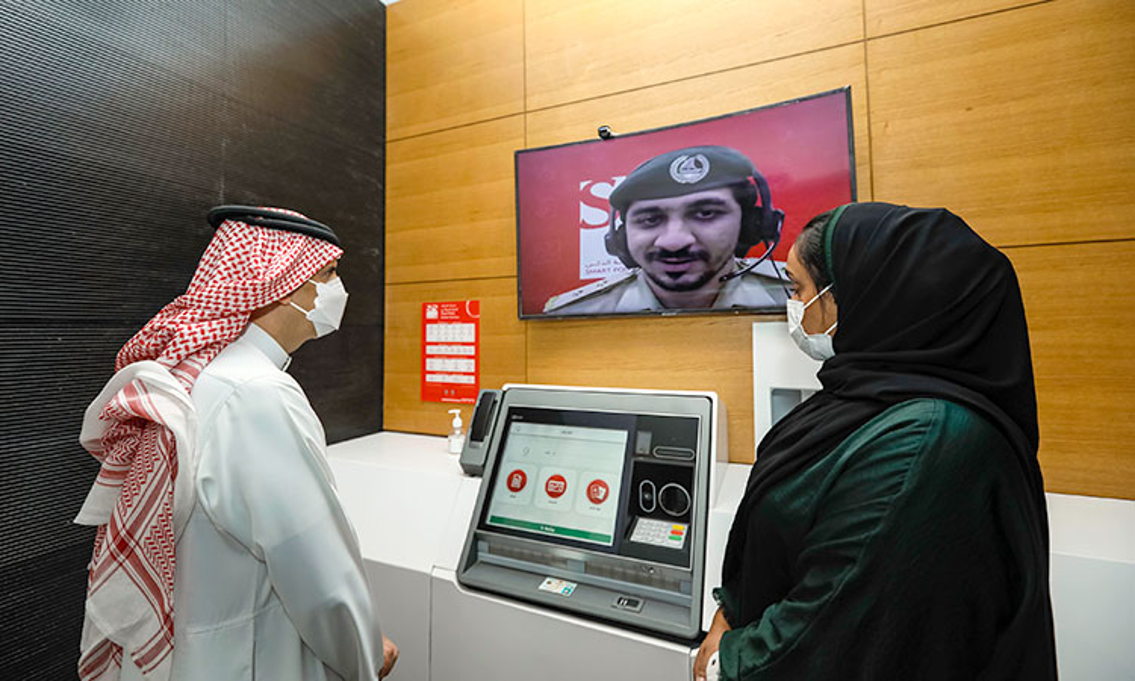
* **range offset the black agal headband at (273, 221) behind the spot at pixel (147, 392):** 21.3cm.
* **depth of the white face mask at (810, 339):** 93.9cm.
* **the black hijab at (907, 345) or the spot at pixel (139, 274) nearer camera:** The black hijab at (907, 345).
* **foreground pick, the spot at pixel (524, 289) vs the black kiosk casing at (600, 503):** The black kiosk casing at (600, 503).
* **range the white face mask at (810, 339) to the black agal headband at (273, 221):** 96.1cm.
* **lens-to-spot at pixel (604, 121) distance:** 160.3cm.
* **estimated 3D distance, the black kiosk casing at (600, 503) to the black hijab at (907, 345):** 63.6cm.
